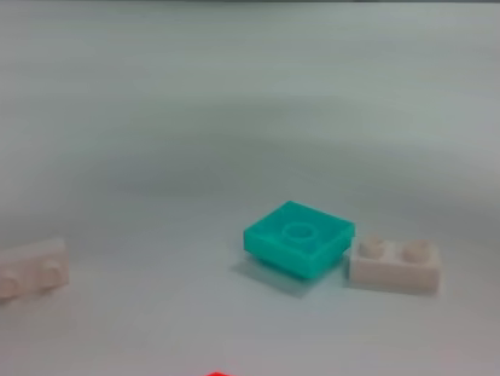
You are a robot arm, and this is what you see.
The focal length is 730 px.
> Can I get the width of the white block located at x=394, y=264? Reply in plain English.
I'd say 1.9 cm.
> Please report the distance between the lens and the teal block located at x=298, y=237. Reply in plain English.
28.7 cm.
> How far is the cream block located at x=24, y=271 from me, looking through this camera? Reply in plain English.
Close to 27.5 cm.
